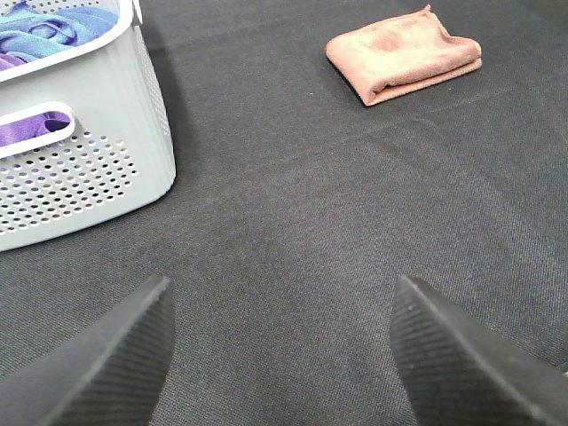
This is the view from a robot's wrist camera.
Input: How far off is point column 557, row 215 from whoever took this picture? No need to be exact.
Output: about 43 centimetres
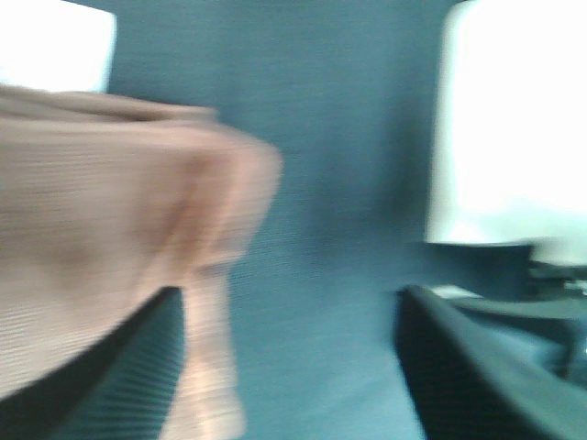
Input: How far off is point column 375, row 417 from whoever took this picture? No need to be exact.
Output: about 35 centimetres
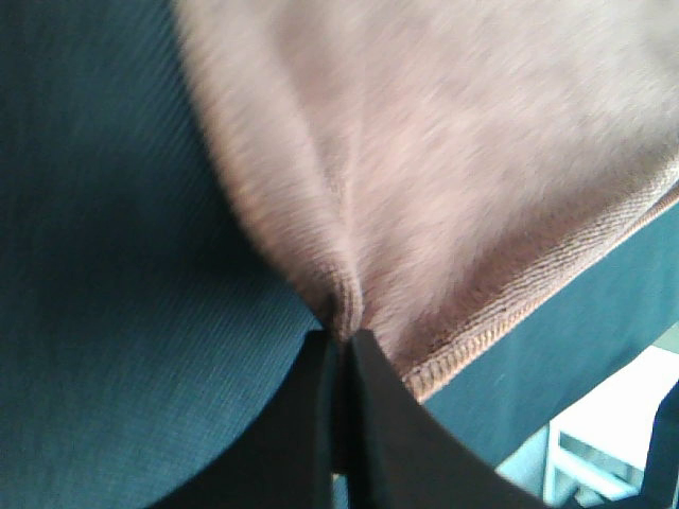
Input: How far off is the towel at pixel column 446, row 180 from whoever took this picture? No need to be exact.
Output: about 18 centimetres
